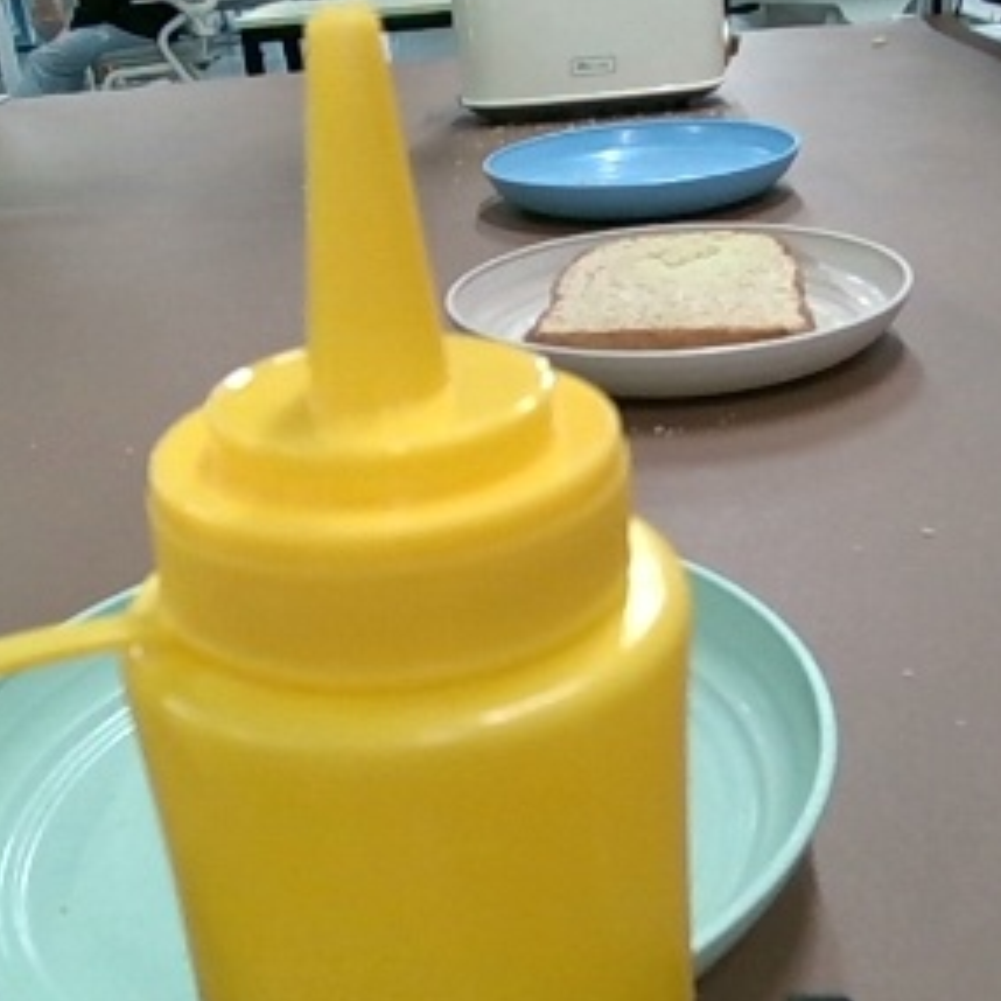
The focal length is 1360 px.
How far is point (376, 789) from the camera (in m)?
0.09
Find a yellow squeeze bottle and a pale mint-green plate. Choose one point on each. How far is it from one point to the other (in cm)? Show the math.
Yellow squeeze bottle: at (414, 628), depth ≈ 9.2 cm
Pale mint-green plate: at (33, 890), depth ≈ 28.2 cm
Offset in the image plane ≈ 11.3 cm
Depth offset = 28.2 - 9.2 = 19.0 cm
Straight-line distance = √(offset in the image plane² + depth offset²) = √(11.3² + 19.0²) = 22.1 cm
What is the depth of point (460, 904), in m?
0.10
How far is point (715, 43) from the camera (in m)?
1.16
